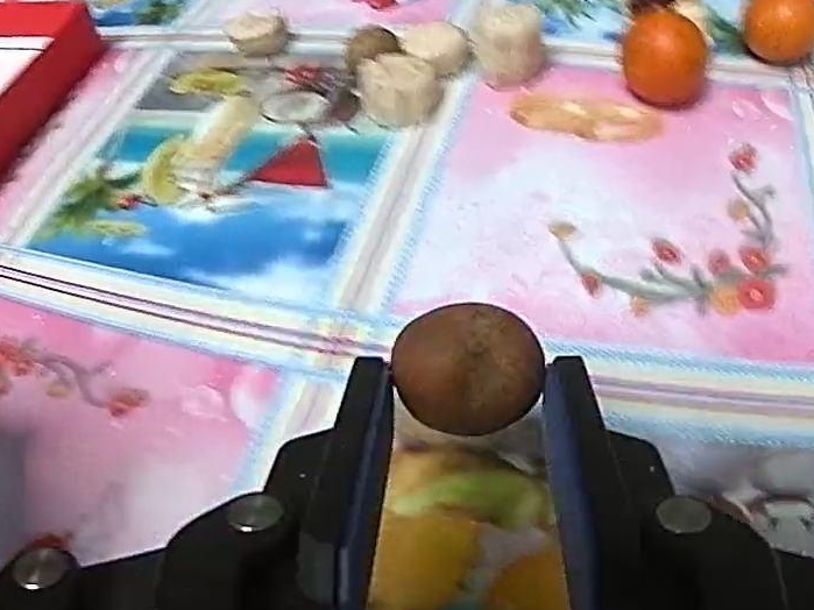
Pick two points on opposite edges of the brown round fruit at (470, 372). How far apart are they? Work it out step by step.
True size ≈ 2.3 cm
Endpoints: (439, 309), (499, 430)
Size in the image = sqrt((499 - 439)^2 + (430 - 309)^2) = 135 px
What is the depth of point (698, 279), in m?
0.20
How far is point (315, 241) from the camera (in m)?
0.22
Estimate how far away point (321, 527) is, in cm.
7.2
